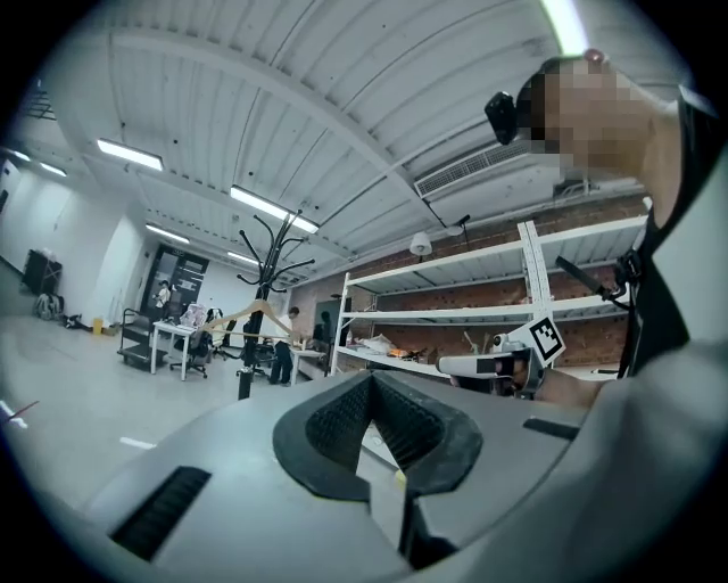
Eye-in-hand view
The rack at pixel x=251, y=342 is at a depth of 62 cm.
In the depth comparison of point x=357, y=227 and point x=465, y=254, the closer one is point x=465, y=254.
Of point x=216, y=230 and point x=509, y=203, the one with the larger depth is point x=216, y=230.
The distance from the camera to point x=490, y=205 comes out to 141 cm.
In camera coordinates, point x=224, y=369 has a depth of 272 cm.
Point x=212, y=268 has a depth from the camera of 431 cm.
